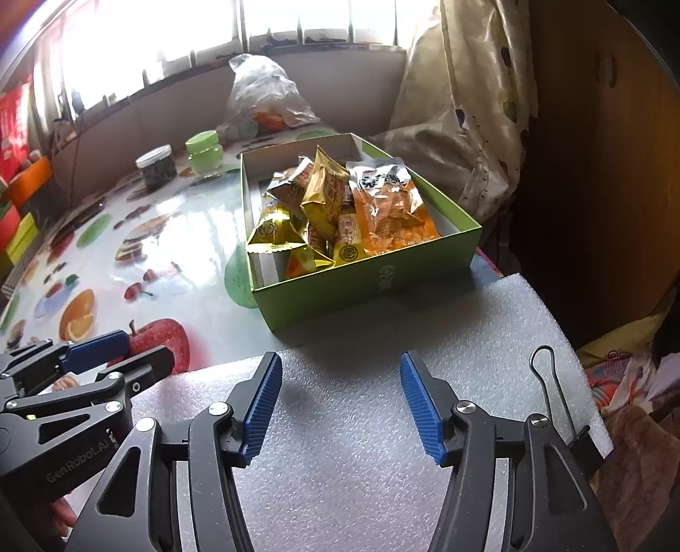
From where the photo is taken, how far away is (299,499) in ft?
0.28

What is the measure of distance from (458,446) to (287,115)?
55.4 centimetres

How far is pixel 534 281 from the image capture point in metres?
0.67

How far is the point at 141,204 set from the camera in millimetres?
310

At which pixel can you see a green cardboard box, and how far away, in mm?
[370,280], 148 mm

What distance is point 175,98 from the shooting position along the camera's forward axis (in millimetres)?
432

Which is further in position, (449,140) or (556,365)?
(449,140)

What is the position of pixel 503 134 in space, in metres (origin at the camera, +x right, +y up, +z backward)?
(0.363, 0.343, -0.419)

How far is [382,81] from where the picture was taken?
21.97 inches

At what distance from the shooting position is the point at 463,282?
16.7cm

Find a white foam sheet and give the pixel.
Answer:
(383,340)

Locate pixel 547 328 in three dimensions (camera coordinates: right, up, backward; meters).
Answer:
(0.131, -0.025, -0.125)

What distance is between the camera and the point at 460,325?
13.7 cm

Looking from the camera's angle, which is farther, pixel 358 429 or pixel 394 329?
pixel 394 329

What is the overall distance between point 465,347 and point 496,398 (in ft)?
0.11

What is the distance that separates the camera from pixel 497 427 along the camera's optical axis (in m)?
0.06

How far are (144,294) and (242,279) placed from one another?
96mm

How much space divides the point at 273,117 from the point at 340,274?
50.9 centimetres

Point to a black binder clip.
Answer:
(565, 408)

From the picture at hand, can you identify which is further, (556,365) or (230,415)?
(556,365)

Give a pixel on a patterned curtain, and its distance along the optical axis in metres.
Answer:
(459, 106), 0.423 metres
